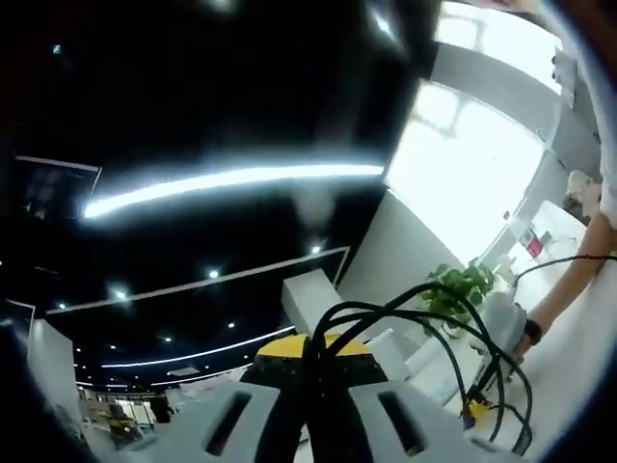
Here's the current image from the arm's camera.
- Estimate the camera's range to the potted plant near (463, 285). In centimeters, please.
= 67
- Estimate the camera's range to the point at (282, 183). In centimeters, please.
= 241
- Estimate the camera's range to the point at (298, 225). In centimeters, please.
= 295
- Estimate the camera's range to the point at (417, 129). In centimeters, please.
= 227
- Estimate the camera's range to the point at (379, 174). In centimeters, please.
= 296
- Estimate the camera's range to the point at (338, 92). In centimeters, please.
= 187
